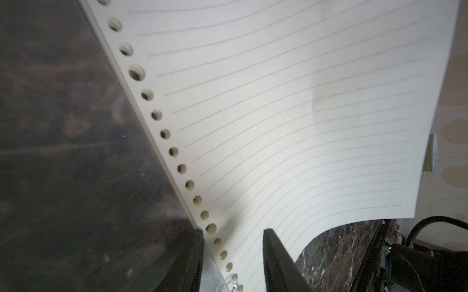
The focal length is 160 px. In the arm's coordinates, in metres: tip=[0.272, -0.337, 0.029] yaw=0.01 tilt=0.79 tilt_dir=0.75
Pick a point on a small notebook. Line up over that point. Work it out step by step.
Small notebook: pixel (283, 96)
Going straight down, the gripper lands at: (220, 229)
Offset right in the image ~ 0.041 m
Offset up in the image ~ 0.084 m
Image right, in the arm's axes = (cos(yaw), sin(yaw)) = (cos(0.01), sin(0.01)) = (1.000, 0.010)
Image up, in the arm's axes = (-sin(yaw), cos(yaw)) = (-0.010, 1.000)
Move = offset right * image right + offset up * image up = 0.041 * (1.000, 0.010) + 0.084 * (-0.010, 1.000) = (0.040, 0.084) m
New position = tip + move = (0.272, -0.337) + (0.040, 0.084) = (0.312, -0.253) m
Length of the move = sqrt(0.040**2 + 0.084**2) = 0.093 m
Lined up before the move (within 0.02 m)? 0.093 >= 0.02, so no
